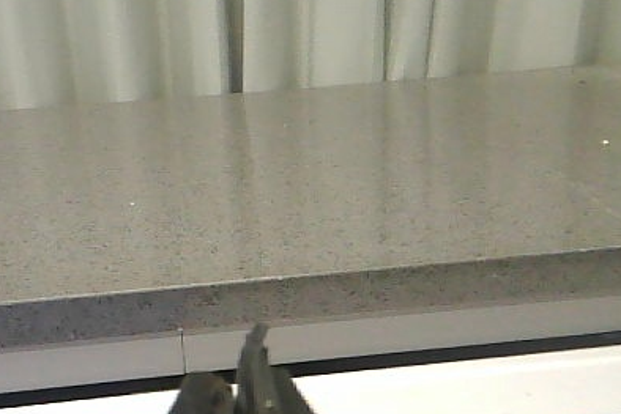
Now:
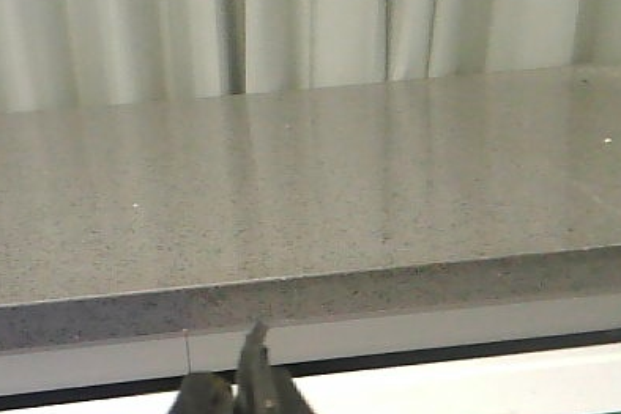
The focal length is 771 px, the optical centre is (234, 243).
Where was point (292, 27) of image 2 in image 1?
[291, 26]
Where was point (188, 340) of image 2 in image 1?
[183, 340]
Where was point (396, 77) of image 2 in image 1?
[395, 77]
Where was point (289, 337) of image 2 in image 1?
[286, 337]
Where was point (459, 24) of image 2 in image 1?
[458, 25]
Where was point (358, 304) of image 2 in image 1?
[355, 305]
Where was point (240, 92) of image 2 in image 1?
[238, 90]
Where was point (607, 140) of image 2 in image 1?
[605, 142]
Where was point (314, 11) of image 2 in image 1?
[313, 11]
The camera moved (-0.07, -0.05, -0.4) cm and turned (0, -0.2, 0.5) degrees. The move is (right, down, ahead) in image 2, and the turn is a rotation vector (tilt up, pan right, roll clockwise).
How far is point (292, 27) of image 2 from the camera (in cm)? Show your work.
Same point in image 1: (291, 26)
Lens distortion: small
Corrected for the turn = (291, 26) rotated by (0, 0.2, -0.5) degrees = (292, 25)
Disparity in y = 25 - 27 = -2 px, too small to triangulate
Estimated depth ≈ 117.7 cm
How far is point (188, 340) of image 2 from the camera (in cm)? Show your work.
Same point in image 1: (183, 340)
Lens distortion: small
Corrected for the turn = (183, 340) rotated by (0, 0.2, -0.5) degrees = (187, 340)
Disparity in x = 187 - 188 = -1 px, too small to triangulate
Estimated depth ≈ 62.6 cm
